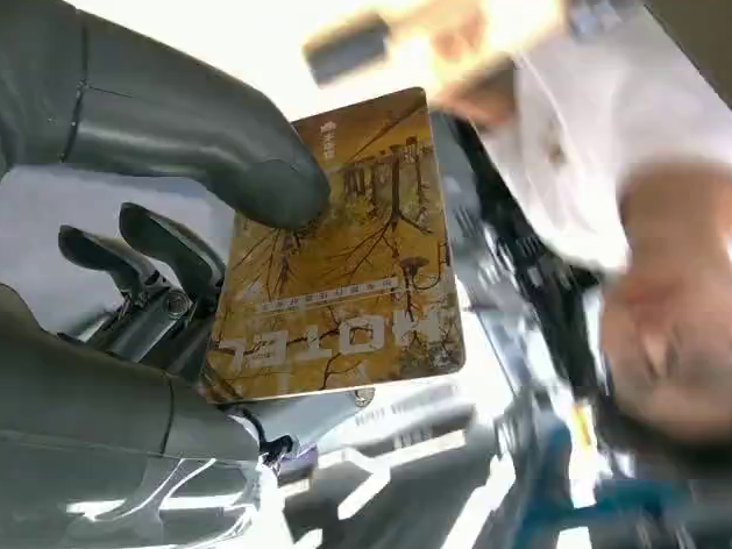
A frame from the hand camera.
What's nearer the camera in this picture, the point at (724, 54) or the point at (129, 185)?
point at (724, 54)

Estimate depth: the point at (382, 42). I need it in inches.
16.7

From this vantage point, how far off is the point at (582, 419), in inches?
75.9

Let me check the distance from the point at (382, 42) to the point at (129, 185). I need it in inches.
74.6

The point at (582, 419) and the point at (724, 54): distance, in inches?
75.0

